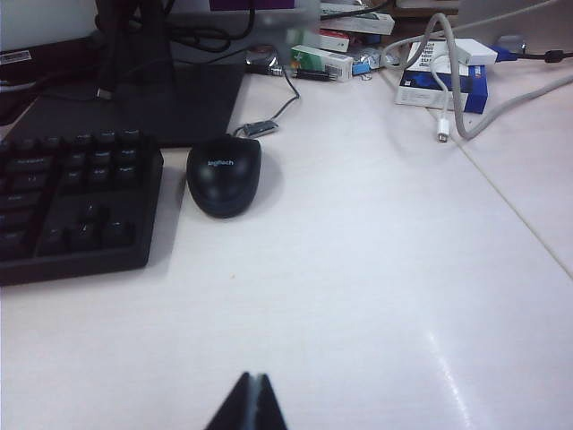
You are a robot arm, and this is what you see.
how far ahead along the gripper direction is the black keyboard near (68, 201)
(Unit: centimeters) -> Around 20 centimetres
What is the distance that the fingertips are from the black mouse (centimeters)? -> Around 24 centimetres
Is the tool tip left of the black keyboard? True or false? -> False
